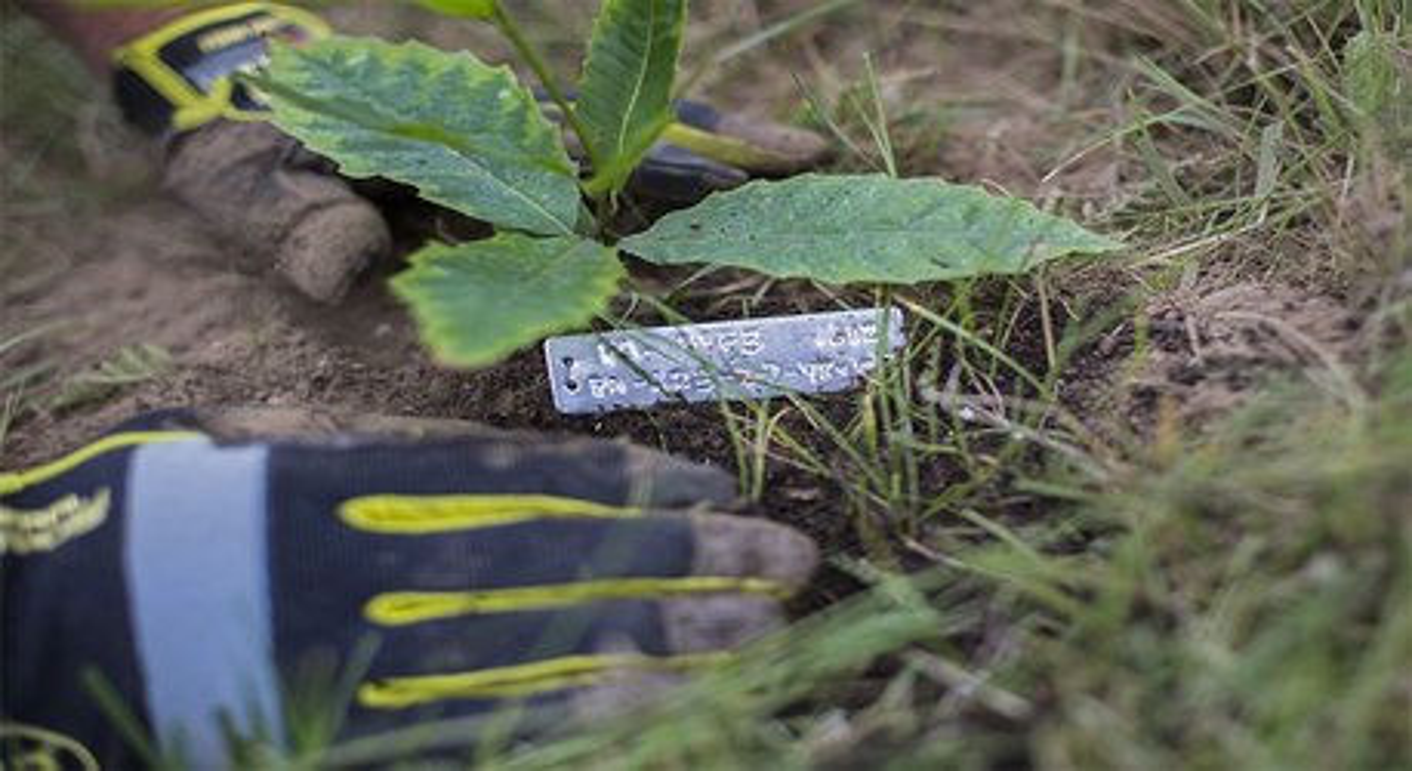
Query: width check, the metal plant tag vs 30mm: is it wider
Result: no
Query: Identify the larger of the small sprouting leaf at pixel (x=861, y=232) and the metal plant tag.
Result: Of the small sprouting leaf at pixel (x=861, y=232) and the metal plant tag, the one you would call bigger is the small sprouting leaf.
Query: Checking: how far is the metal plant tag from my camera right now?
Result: The range from the camera to the metal plant tag is 645mm.
